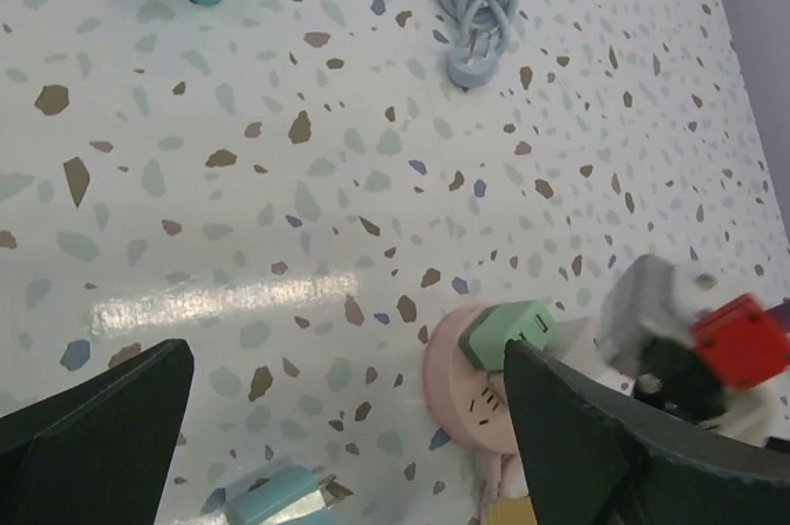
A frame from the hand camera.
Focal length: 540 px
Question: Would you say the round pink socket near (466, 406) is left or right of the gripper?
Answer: right

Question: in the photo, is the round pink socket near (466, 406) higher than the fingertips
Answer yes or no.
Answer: no

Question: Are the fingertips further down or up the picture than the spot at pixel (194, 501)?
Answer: up

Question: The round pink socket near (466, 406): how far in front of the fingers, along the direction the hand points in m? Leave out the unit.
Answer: 0.077

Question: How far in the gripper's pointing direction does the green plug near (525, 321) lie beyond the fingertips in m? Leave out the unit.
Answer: 0.103

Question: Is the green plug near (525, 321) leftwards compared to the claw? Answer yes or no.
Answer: no

